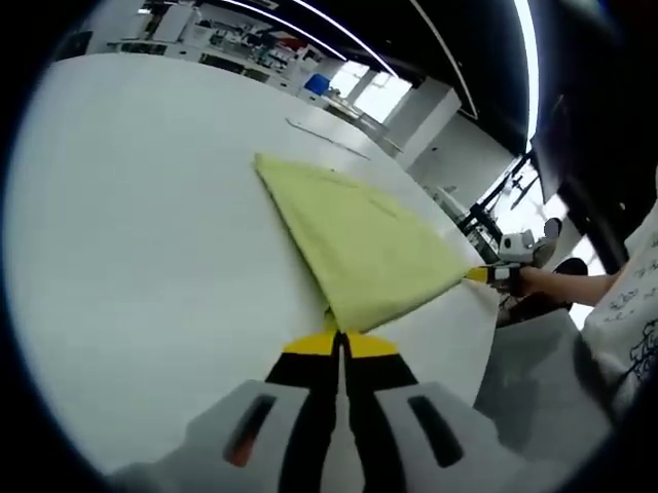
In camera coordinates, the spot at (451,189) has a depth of 310 cm.
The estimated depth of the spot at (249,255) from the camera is 14 cm.
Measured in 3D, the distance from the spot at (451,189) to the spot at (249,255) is 361 cm.
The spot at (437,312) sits 24 cm from the camera.
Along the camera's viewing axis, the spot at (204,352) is 8 cm out.
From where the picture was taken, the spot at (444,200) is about 218 cm away.
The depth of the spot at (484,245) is 185 cm.
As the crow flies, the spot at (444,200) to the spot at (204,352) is 249 cm.
